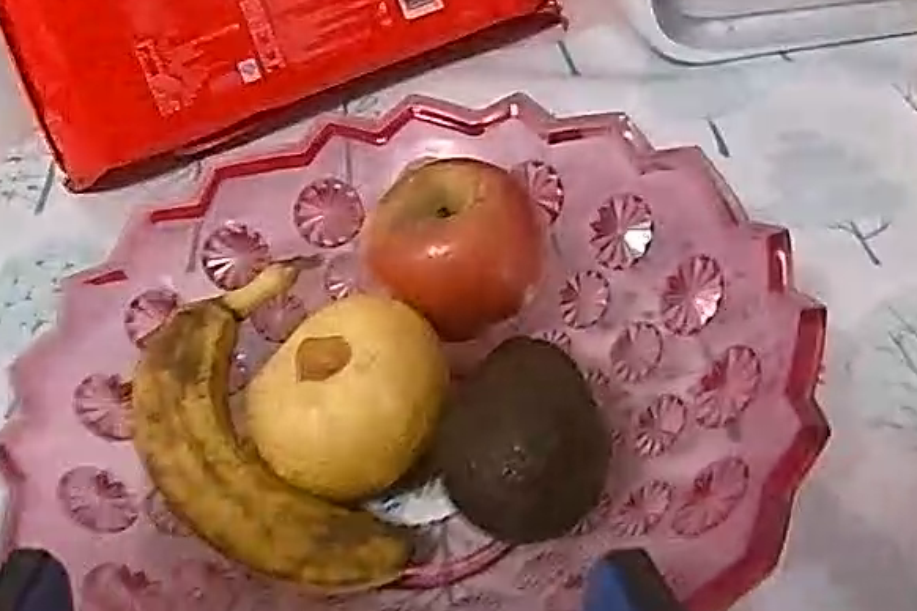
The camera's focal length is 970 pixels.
How much is the width of the avocado? 6 cm
How far is the plate at pixel (668,296) from me, looking through this camera? 33 cm
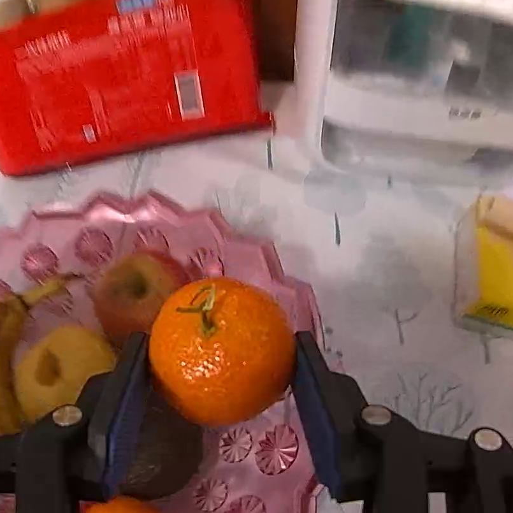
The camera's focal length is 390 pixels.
How much is the width of the mandarin at pixel (220,348)? 4 cm
How far is the banana from me, looking through this camera? 22 cm
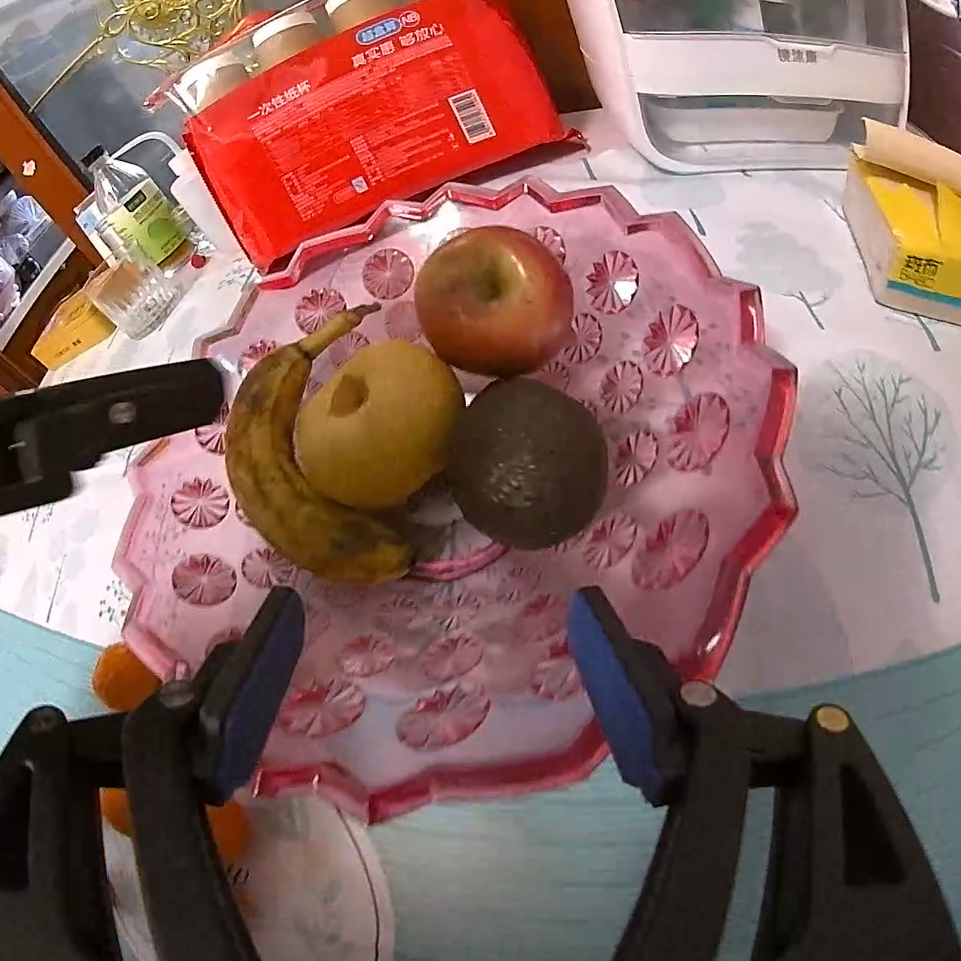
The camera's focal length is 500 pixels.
How far is the banana from me, looking through this camera? 19 cm
